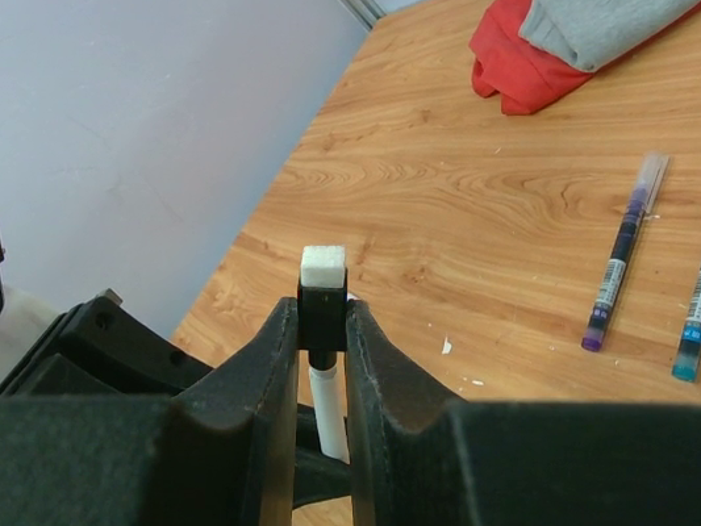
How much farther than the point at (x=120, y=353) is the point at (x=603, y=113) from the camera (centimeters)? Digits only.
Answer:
21.0
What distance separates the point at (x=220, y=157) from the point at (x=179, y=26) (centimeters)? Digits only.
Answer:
20.1
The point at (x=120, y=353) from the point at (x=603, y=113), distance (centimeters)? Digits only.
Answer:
38.2
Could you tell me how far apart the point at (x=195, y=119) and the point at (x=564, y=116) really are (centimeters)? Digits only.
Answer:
55.1
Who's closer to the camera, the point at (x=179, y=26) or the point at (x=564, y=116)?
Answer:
point at (x=564, y=116)
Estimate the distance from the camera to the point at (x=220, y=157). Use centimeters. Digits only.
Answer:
80.1
